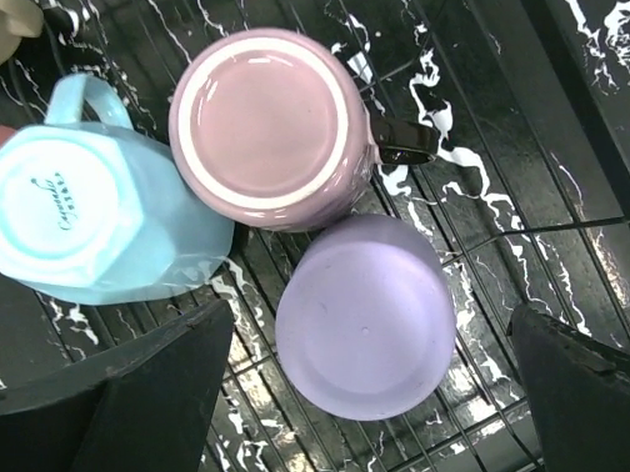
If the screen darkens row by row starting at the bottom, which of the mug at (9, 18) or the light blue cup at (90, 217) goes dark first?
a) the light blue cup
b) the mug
a
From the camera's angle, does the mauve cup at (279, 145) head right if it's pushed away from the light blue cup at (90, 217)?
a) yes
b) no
a
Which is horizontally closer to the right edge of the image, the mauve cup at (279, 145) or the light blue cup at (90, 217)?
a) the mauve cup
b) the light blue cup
a
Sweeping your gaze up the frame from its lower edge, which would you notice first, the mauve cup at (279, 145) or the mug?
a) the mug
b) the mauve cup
b
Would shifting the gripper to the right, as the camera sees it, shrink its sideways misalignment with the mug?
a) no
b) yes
a
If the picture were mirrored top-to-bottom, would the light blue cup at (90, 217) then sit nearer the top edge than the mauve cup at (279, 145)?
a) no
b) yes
b
